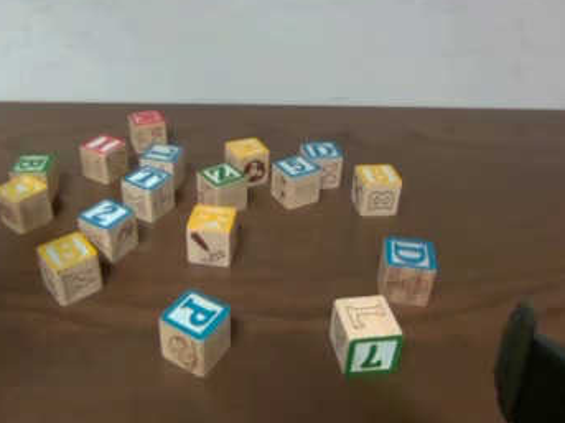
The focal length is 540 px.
Q1. Would a 2.1 centimeters slot accommodate the blue-faced cube located at (195, 320) widthwise? True or false?
A1. False.

